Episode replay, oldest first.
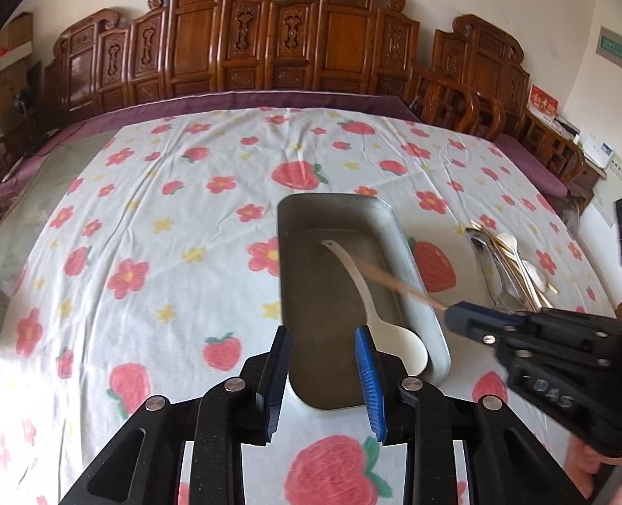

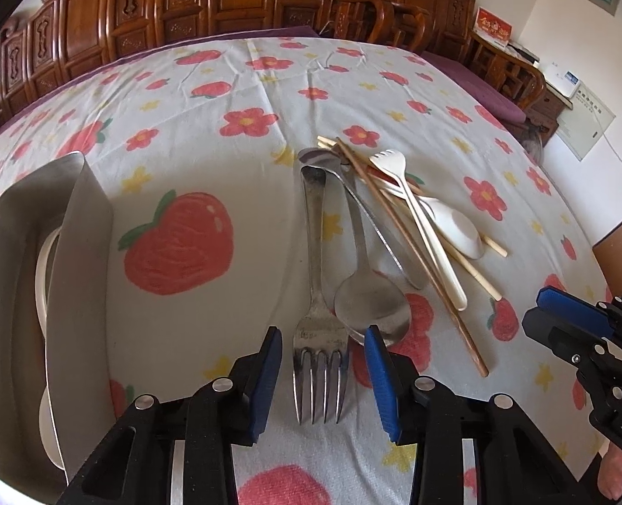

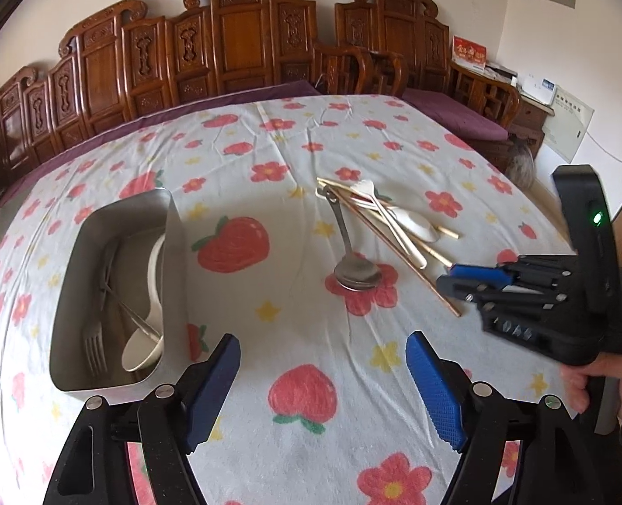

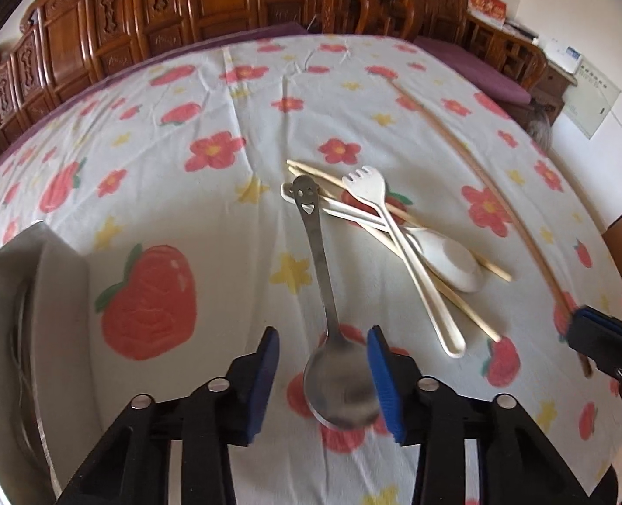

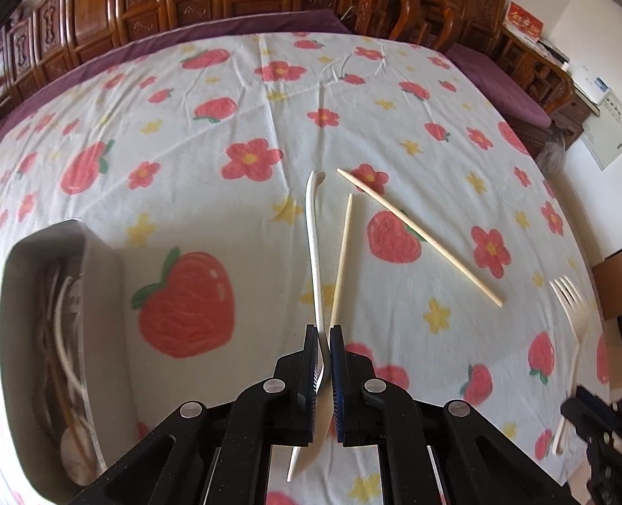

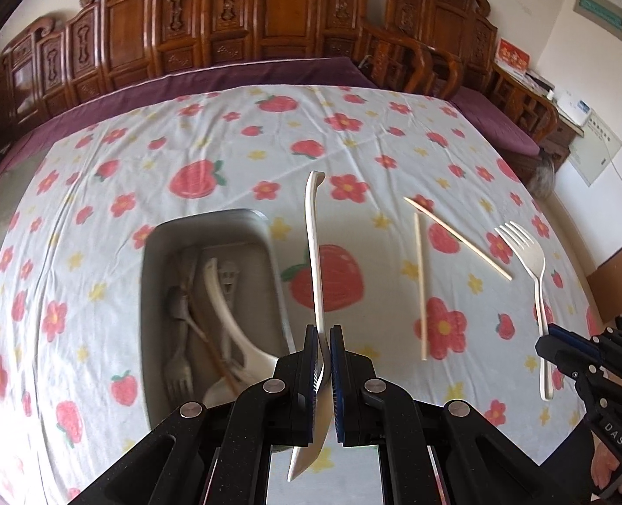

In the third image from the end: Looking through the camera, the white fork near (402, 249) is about 15 centimetres away.
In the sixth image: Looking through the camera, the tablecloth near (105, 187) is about 32 centimetres away.
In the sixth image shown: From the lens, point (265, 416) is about 7 centimetres away.
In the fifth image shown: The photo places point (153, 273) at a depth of 18 centimetres.
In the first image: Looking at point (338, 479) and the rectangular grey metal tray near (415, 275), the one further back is the rectangular grey metal tray near (415, 275).
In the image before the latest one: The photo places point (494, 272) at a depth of 21 centimetres.
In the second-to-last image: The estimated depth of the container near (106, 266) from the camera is 15 centimetres.
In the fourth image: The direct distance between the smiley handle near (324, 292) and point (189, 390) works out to 10 centimetres.
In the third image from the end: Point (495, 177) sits 22 centimetres from the camera.
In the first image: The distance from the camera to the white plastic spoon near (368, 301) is 26 centimetres.
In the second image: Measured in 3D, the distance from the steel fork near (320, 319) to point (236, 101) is 24 centimetres.
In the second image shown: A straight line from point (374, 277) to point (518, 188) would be 25 centimetres long.
